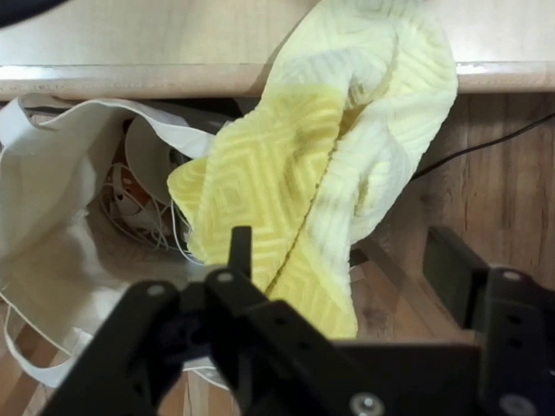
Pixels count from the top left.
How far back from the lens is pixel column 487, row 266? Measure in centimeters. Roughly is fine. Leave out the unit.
13
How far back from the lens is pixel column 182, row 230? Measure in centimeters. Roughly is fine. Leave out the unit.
59
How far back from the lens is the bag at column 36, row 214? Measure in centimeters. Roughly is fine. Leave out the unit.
38
